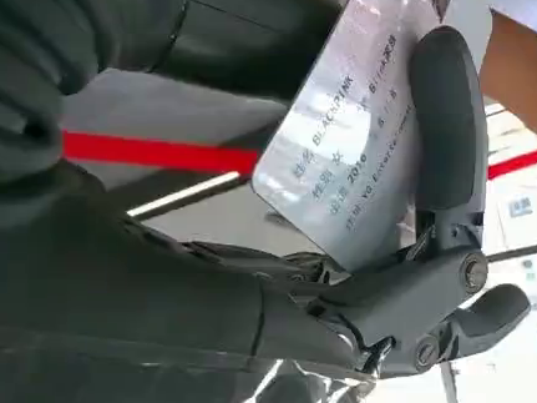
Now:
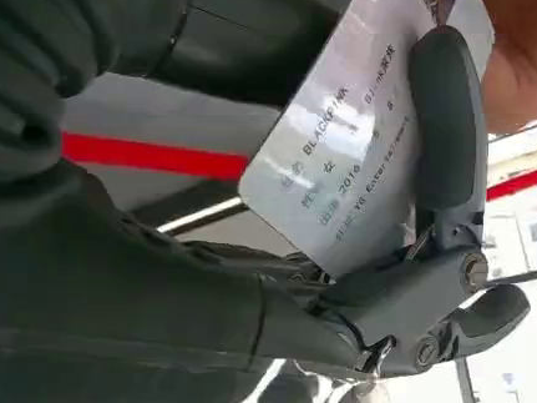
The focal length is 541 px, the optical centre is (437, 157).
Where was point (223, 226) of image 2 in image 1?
[201, 207]
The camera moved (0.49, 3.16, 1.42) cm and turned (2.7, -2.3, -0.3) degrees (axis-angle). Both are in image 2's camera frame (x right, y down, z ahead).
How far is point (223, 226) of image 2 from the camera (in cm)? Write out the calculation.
In image 1: (201, 207)
Lens distortion: small
With the camera's turn undone = (201, 207) rotated by (-2.7, 2.3, 0.3) degrees = (225, 231)
Shift in y = 231 - 226 = 5 px, too small to triangulate
Depth: about 316.0 cm
